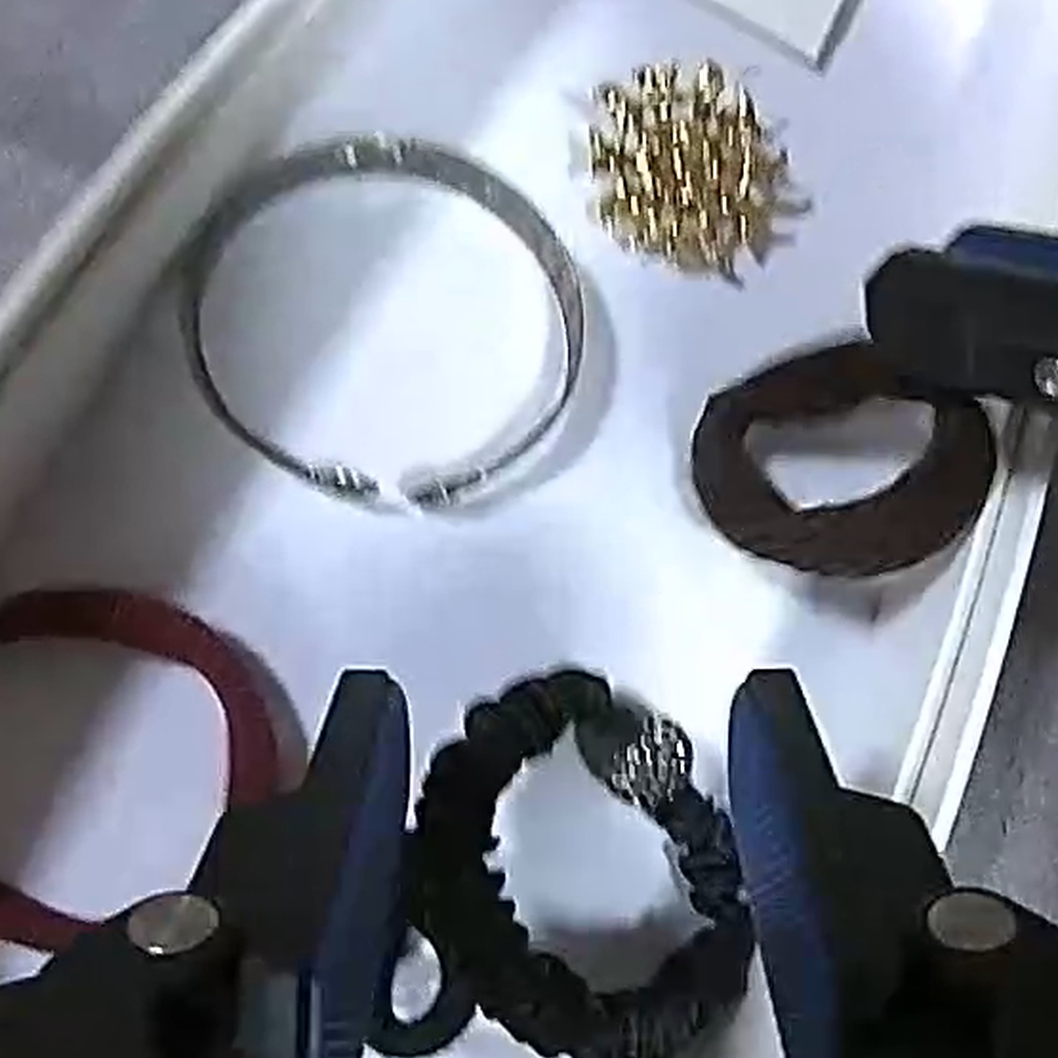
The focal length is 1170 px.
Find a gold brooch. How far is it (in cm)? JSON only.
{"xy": [691, 176], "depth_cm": 20.6}
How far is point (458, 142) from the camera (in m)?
0.202
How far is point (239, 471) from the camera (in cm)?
16.8
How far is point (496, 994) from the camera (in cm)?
13.1
